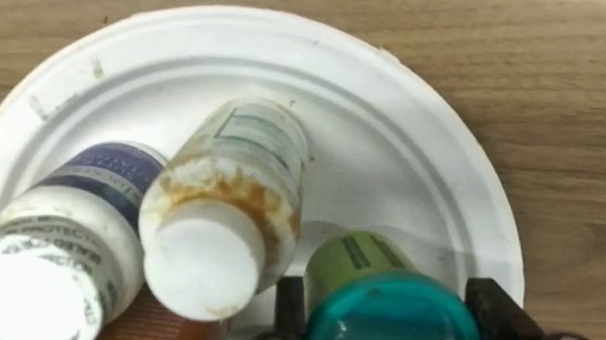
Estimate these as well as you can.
| the white bottle seen at [223, 202] distance from viewpoint | 5.5 in. |
| the white bottle seen at [223, 202] physical width | 1.5 in. |
| farther one between the teal lid and the white plate | The white plate. |
